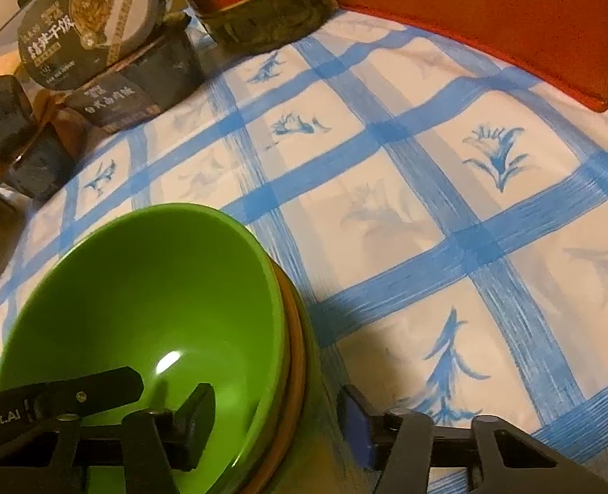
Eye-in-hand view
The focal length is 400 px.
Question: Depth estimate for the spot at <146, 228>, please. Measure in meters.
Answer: 0.164 m

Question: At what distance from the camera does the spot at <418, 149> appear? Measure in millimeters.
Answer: 278 mm

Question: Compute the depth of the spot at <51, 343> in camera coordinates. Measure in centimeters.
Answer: 15.8 cm

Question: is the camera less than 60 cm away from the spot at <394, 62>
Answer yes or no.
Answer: yes

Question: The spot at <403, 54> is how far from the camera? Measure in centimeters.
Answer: 33.9 cm

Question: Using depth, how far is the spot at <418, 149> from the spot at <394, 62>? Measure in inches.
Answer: 4.5 in

